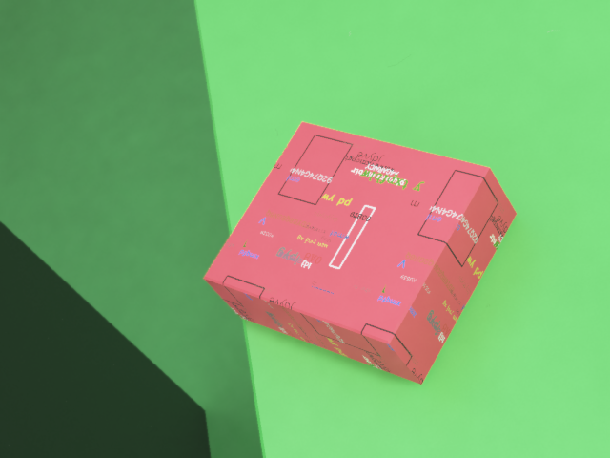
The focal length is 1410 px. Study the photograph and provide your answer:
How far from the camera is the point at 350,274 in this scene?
0.530 m

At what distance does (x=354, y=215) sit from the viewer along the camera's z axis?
21.46 inches

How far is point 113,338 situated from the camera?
1.364 m

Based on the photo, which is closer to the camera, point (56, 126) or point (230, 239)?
point (230, 239)

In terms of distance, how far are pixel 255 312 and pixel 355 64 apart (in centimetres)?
13.8

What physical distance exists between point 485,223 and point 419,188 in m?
0.028

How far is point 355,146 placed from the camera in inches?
22.23

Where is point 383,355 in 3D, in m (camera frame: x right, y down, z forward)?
(0.029, 0.047, 0.521)

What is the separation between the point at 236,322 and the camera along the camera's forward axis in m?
1.560

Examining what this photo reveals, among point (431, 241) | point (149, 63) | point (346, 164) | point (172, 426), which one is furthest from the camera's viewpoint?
point (149, 63)

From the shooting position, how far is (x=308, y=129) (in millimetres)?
581

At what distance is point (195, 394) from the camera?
1529 mm

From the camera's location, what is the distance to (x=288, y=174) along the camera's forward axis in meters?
0.572

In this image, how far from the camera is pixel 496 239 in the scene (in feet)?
1.788

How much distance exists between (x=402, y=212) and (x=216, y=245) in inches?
43.74

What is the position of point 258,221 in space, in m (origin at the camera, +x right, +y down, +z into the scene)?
(-0.019, -0.003, 0.565)

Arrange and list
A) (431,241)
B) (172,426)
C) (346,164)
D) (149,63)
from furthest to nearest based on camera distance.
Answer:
(149,63), (172,426), (346,164), (431,241)

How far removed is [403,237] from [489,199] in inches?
1.43

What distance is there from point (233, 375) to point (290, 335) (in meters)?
0.962

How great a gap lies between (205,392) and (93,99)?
1.735 ft

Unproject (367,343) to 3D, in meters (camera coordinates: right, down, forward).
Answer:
(0.023, 0.042, 0.520)

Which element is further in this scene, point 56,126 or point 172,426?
point 56,126
